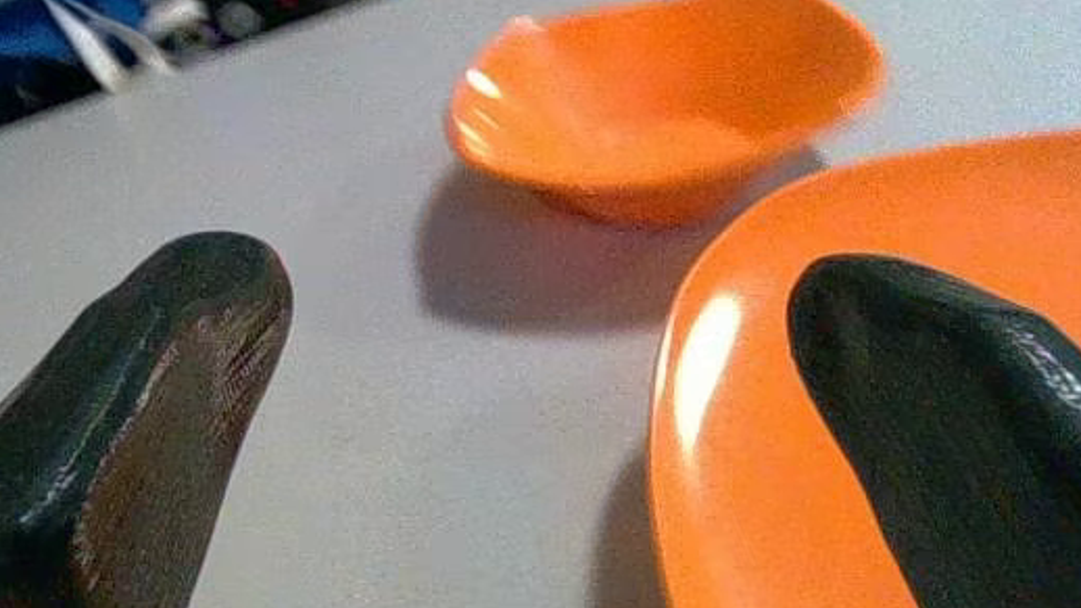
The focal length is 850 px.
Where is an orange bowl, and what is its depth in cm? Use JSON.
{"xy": [677, 105], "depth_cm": 40.6}
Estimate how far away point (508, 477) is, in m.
0.250
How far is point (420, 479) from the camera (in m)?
0.259
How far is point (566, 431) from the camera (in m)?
0.259
